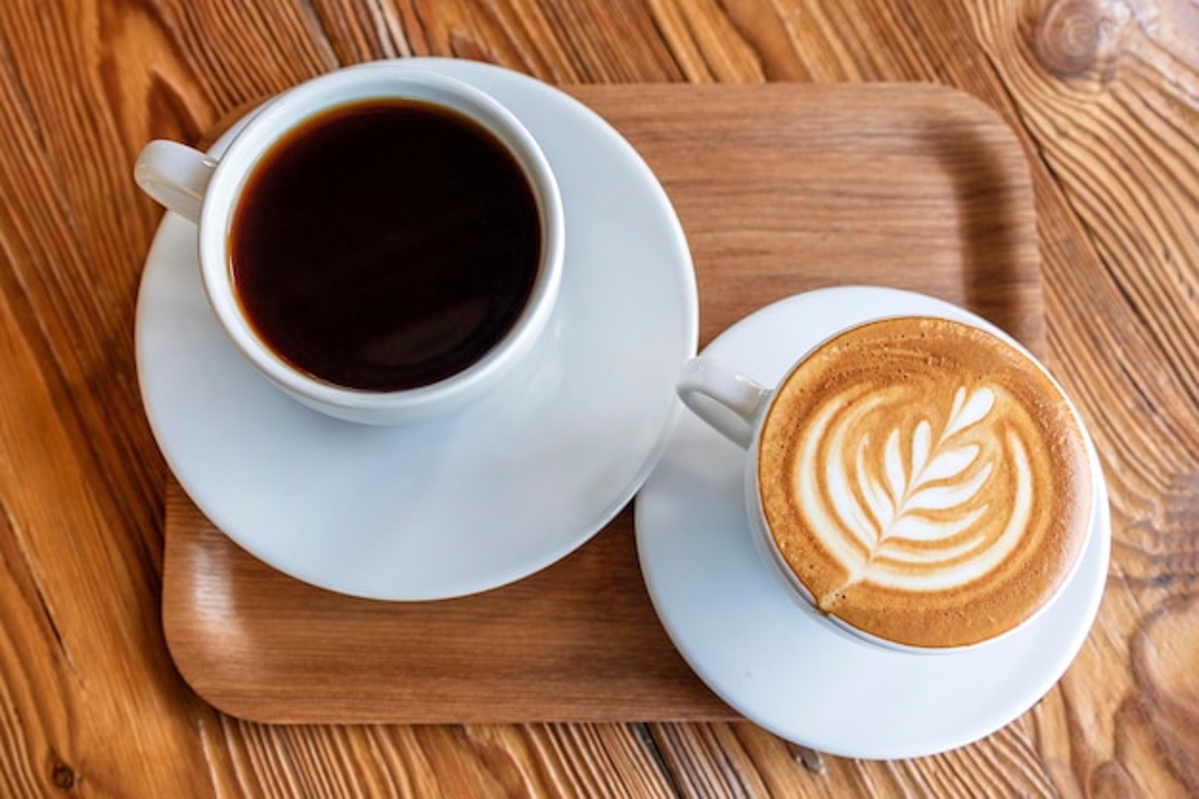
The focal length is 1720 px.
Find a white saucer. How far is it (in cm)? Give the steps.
Position in the image: (462, 458)
Edges: (202, 508), (692, 286)
Span in the image = √((692 - 202)² + (508 - 286)²) = 538 px
Actual span ≈ 14.9 cm
Distance from the camera = focal length × actual span / span in the image = 1720 × 14.9 / 538 = 47.6 cm
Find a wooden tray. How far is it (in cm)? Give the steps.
Position in the image: (592, 606)
Edges: (278, 721), (983, 108)
Span in the image = √((983 - 278)² + (721 - 108)²) = 934 px
Actual span ≈ 28.5 cm
Distance from the camera = focal length × actual span / span in the image = 1720 × 28.5 / 934 = 52.5 cm
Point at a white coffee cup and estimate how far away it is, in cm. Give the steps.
Position in the image: (261, 136)
Edges: (146, 148), (552, 309)
Span in the image = √((552 - 146)² + (309 - 148)²) = 437 px
Actual span ≈ 11.4 cm
Distance from the camera = focal length × actual span / span in the image = 1720 × 11.4 / 437 = 44.9 cm
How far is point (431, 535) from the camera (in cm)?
47.4
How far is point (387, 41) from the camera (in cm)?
54.8
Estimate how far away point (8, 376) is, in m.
0.528
